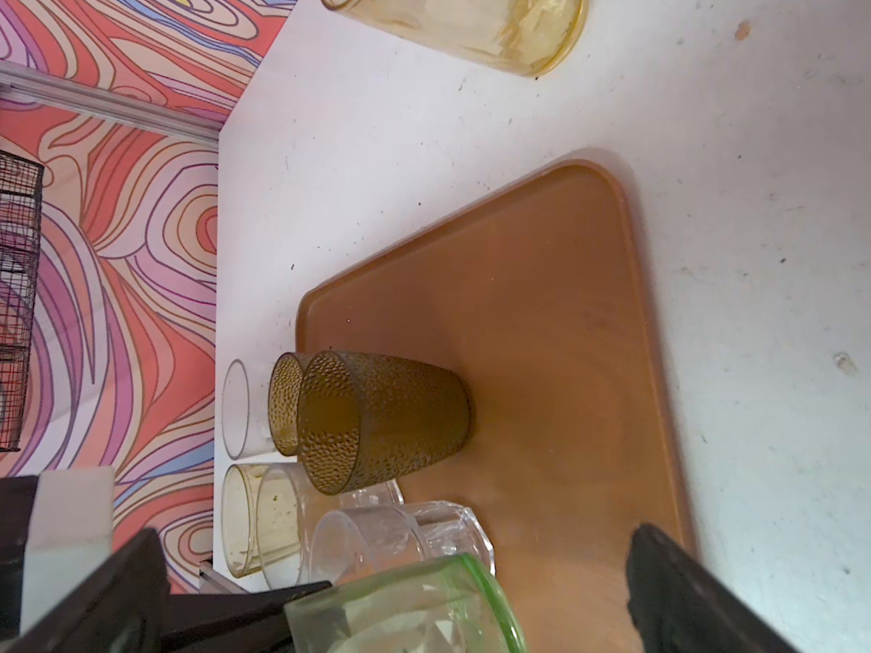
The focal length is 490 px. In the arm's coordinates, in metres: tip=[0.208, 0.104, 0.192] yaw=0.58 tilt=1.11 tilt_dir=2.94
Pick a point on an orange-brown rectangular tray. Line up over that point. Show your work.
Orange-brown rectangular tray: pixel (510, 297)
Going straight down, the gripper lands at: (749, 466)
Error right in the image ≈ -0.117 m
Error up in the image ≈ 0.081 m
Image right, in the arm's axes = (cos(yaw), sin(yaw)) = (cos(0.58), sin(0.58)) = (0.836, 0.548)
Image up, in the arm's axes = (-sin(yaw), cos(yaw)) = (-0.548, 0.836)
Move = error right × image right + error up × image up = -0.117 × (0.836, 0.548) + 0.081 × (-0.548, 0.836) = (-0.142, 0.004) m
New position = tip + move = (0.208, 0.104) + (-0.142, 0.004) = (0.066, 0.108) m
Length of the move = √((-0.142)² + 0.004²) = 0.142 m
Lined up to begin with (within 0.02 m)? 0.142 ≥ 0.02, so no
